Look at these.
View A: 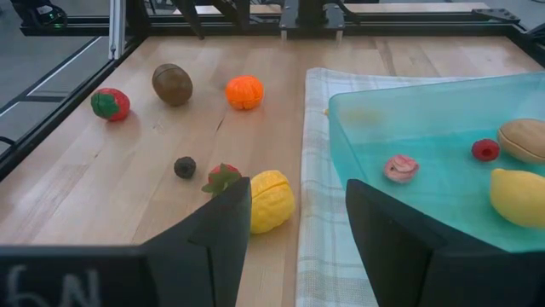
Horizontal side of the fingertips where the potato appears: right
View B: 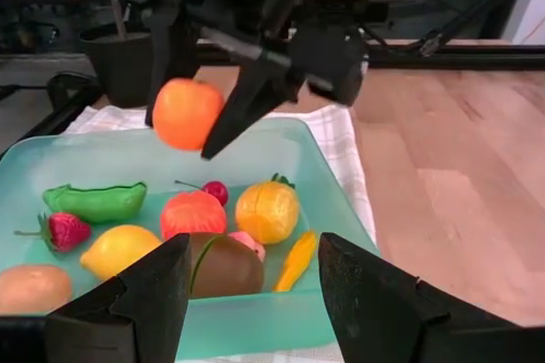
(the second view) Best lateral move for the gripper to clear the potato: right.
